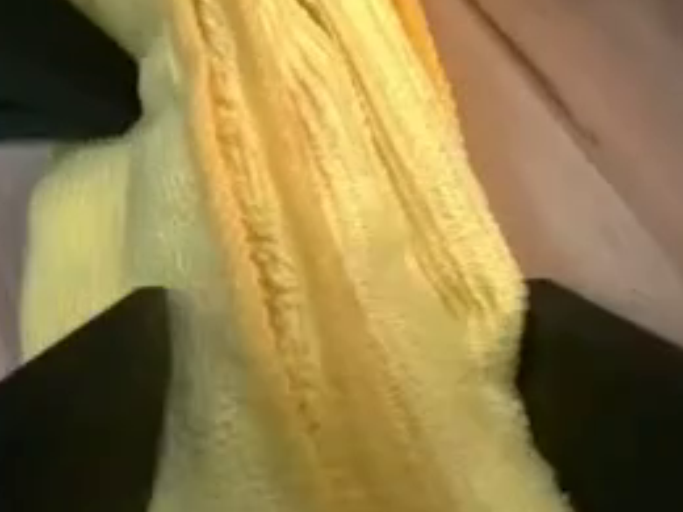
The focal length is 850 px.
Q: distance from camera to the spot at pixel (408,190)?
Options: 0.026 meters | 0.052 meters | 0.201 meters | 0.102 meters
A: 0.102 meters
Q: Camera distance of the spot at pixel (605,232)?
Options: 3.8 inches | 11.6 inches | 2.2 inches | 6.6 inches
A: 3.8 inches
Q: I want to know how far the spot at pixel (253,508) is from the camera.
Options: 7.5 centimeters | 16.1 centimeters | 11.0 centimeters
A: 11.0 centimeters
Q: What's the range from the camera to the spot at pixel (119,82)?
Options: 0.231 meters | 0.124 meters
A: 0.124 meters
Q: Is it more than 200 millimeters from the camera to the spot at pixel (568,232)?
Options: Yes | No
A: No
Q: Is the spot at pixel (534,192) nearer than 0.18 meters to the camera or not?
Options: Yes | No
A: Yes
